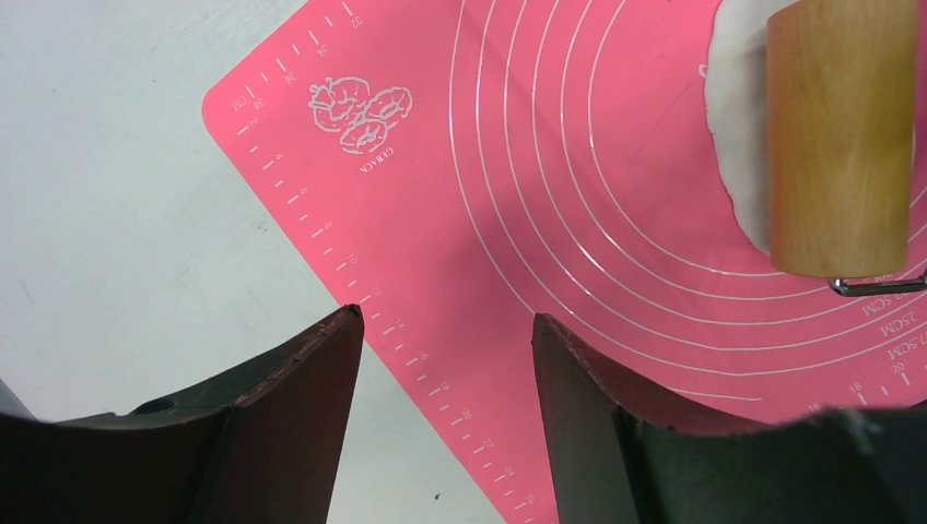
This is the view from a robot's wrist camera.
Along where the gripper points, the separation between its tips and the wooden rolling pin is 70 mm.
